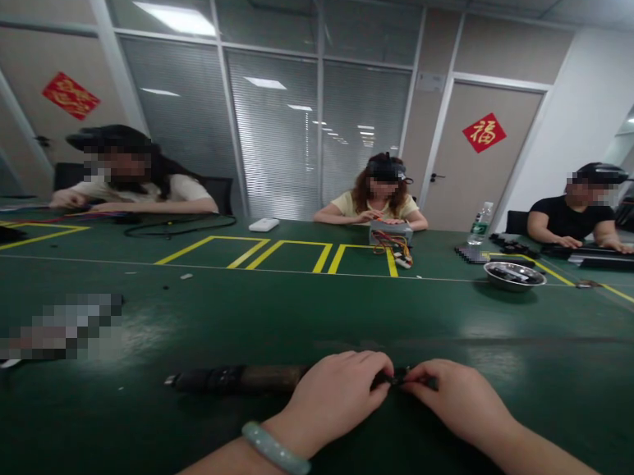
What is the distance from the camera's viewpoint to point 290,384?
11.98 inches

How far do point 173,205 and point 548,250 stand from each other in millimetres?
1627

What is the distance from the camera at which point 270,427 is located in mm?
228

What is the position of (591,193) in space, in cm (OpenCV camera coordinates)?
(130.0, -29.9, 95.3)

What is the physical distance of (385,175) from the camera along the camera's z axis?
1101mm

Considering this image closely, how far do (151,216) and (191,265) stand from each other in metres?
0.585

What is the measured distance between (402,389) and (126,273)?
703mm

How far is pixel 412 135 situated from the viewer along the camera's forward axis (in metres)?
2.485

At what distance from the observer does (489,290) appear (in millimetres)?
558

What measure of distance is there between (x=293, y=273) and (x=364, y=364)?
1.441ft

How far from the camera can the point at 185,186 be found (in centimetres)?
141.6

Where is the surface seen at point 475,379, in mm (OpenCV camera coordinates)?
(176, 215, 235)

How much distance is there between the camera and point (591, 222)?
105.9 centimetres

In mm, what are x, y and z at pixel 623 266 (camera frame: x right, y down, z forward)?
(1110, 134, 668)

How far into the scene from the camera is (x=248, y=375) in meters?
0.319

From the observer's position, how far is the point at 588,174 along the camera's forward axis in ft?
3.122
